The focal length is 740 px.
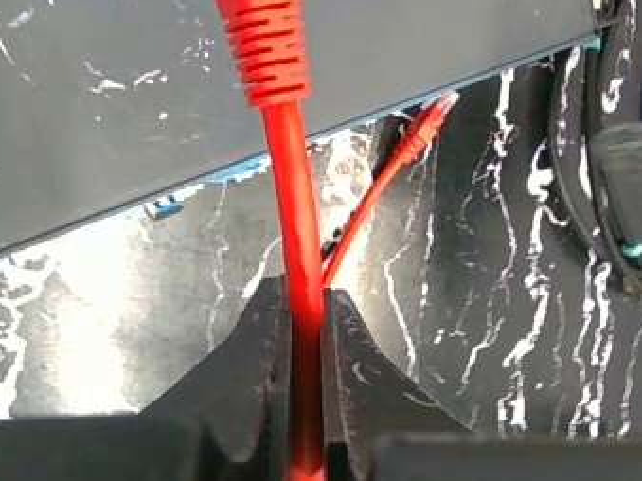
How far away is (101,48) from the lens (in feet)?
0.872

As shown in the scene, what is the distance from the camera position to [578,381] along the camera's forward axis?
46.9 cm

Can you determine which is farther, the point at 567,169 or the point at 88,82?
the point at 567,169

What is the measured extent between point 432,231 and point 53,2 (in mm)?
224

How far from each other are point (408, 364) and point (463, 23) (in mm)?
266

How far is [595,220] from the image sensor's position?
0.452 metres

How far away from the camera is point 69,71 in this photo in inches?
10.33

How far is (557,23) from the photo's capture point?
360mm

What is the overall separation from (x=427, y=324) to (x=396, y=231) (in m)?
0.057

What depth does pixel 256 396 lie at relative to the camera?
0.090m

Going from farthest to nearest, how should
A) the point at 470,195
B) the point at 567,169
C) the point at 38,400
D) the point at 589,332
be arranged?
the point at 589,332
the point at 567,169
the point at 470,195
the point at 38,400

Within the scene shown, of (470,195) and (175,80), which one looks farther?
(470,195)

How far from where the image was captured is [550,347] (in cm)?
45.3

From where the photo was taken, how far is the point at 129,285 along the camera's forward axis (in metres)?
0.329

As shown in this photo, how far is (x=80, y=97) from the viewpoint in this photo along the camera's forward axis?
0.871 ft

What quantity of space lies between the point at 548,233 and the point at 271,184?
182 mm

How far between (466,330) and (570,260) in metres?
0.085

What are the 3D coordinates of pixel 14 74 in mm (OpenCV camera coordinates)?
(-107, -58, 254)

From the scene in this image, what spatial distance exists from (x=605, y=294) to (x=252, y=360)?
41.1cm

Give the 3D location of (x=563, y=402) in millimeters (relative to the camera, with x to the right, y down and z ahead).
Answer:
(152, 101, 465)

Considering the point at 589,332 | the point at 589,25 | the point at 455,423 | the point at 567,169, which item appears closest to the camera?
the point at 455,423

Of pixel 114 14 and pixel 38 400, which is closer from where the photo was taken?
pixel 114 14

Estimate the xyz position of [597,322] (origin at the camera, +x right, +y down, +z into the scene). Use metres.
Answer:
(0.175, 0.052, 0.468)
